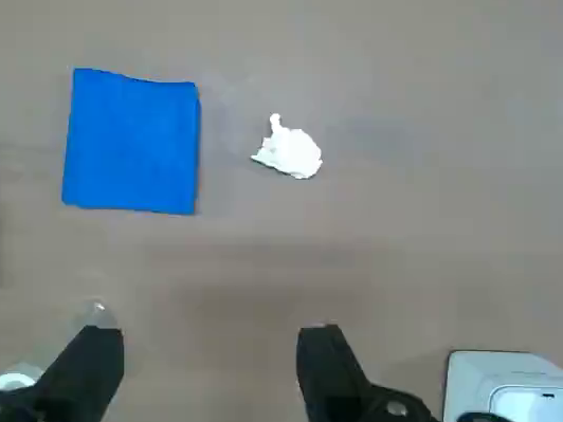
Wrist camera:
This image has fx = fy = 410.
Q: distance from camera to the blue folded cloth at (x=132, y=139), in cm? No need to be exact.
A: Maybe 56 cm.
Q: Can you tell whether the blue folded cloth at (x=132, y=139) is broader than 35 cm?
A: No.
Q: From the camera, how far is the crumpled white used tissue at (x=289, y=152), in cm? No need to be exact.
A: About 57 cm.
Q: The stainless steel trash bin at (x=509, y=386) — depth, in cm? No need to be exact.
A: Roughly 50 cm.
